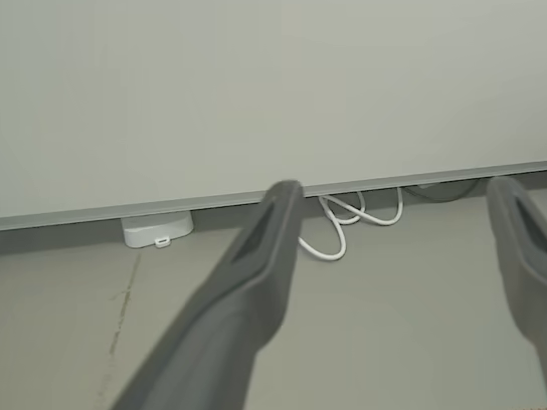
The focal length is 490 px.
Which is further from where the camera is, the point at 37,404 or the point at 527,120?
the point at 527,120

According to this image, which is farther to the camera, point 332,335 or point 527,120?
point 527,120

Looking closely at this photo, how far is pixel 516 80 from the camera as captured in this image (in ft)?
2.133

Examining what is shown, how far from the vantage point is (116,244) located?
80.2cm

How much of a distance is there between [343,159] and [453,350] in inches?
11.95

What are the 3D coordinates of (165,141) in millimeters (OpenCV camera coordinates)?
(-133, -83, 682)

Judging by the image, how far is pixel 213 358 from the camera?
2.91 inches

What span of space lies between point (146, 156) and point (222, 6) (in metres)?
0.226

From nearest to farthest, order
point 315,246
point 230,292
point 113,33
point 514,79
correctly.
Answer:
point 230,292, point 113,33, point 514,79, point 315,246

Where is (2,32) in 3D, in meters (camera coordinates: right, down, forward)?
(-0.279, -0.184, 0.585)

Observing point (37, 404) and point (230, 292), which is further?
point (37, 404)

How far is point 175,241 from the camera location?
0.797 meters

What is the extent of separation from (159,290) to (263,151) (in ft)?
0.755

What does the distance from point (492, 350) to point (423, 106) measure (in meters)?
0.343

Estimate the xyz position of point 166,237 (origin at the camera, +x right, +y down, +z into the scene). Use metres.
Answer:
(-0.149, 0.045, 0.791)

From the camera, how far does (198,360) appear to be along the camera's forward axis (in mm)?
73

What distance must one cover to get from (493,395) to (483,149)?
14.45 inches

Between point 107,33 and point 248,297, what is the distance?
57.1cm

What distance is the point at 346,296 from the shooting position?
0.684 metres

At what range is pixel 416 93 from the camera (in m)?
0.655

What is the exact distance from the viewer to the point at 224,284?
0.086 metres

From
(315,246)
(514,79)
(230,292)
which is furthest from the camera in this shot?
(315,246)

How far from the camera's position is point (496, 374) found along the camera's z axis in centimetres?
56.7
